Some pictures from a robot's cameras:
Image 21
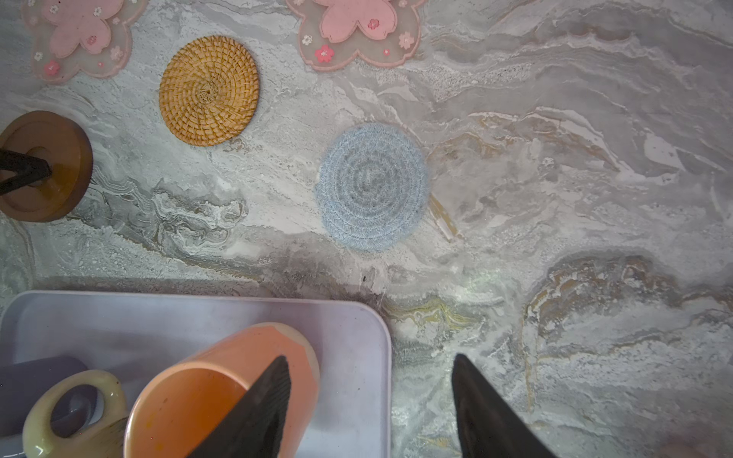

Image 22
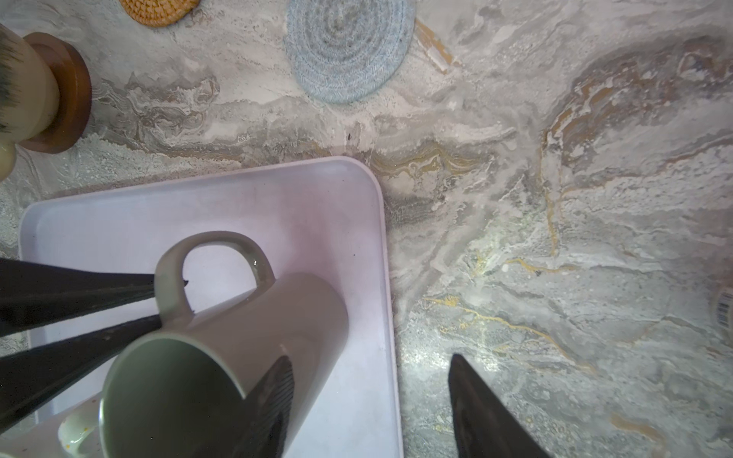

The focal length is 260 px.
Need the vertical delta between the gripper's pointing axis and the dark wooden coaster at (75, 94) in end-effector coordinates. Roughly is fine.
Up by 82 millimeters.
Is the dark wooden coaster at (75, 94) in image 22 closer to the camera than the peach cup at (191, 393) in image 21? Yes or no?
No.
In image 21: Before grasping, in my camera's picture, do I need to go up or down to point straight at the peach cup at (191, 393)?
Down.
